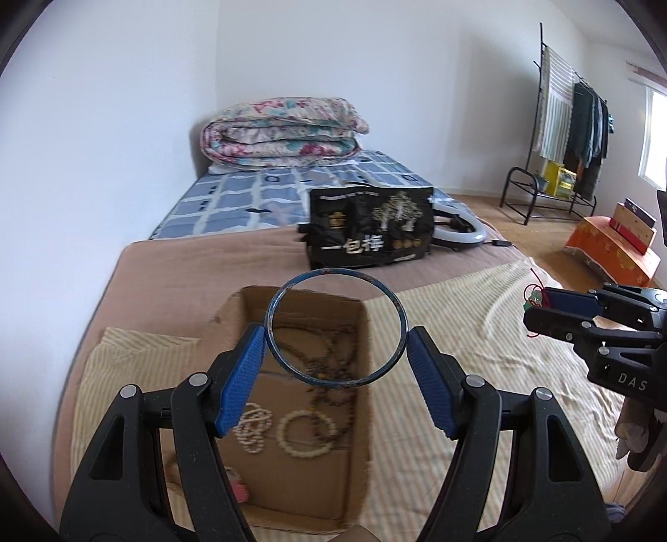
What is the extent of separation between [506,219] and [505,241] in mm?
1339

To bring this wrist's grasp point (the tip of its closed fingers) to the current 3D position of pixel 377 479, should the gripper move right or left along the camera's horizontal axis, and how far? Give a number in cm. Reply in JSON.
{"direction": "right", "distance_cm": 4.2}

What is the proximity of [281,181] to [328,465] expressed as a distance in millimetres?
907

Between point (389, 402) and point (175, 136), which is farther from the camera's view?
point (175, 136)

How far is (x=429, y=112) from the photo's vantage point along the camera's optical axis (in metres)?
1.48

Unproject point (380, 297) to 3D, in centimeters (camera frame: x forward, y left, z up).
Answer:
(39.6, -7.2, -5.5)

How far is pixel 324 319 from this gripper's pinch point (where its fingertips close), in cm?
20.4

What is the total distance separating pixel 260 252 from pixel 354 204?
0.691 ft

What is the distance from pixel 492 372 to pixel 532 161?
2.21m

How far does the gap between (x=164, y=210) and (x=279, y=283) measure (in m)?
0.55

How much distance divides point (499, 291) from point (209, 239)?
1.986 feet

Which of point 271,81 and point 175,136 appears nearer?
point 175,136

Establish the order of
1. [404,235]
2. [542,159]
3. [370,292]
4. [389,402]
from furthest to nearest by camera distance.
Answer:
[542,159]
[404,235]
[370,292]
[389,402]

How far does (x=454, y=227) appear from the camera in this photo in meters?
0.62

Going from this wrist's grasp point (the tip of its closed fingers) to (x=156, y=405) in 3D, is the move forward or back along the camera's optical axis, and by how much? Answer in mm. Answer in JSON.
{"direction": "back", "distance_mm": 70}

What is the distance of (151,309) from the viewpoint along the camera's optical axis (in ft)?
1.11

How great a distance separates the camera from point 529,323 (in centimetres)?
13.2

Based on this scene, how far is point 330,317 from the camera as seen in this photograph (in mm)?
327

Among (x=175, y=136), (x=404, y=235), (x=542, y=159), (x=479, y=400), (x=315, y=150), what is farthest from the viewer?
(x=542, y=159)

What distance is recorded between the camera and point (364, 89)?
4.381ft

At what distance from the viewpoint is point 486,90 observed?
1.40 m

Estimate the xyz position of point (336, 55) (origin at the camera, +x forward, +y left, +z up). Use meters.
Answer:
(1.172, -0.010, 1.240)

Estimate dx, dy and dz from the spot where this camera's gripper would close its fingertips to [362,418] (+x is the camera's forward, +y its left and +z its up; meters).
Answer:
(0.075, -0.026, -0.109)

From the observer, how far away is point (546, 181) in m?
1.48

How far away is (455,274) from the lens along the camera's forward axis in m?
0.47

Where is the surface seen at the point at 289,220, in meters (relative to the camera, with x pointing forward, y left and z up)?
(0.634, 0.113, 0.106)

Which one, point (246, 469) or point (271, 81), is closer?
point (246, 469)
